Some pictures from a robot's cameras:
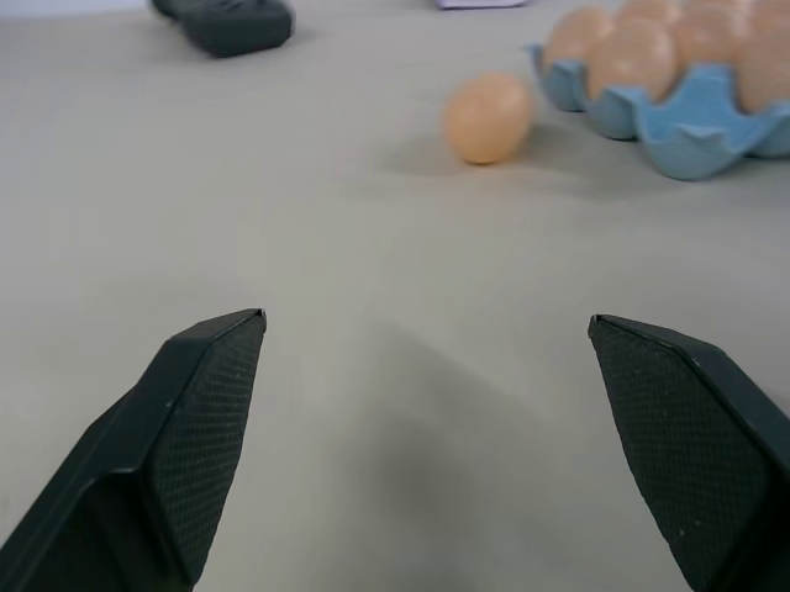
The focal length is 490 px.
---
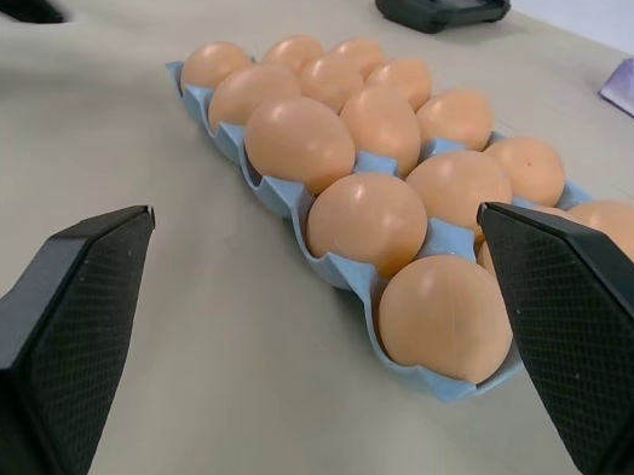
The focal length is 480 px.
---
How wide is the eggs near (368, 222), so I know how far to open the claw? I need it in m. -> 0.044 metres.
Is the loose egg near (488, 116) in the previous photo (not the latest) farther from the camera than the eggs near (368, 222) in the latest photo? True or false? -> True.
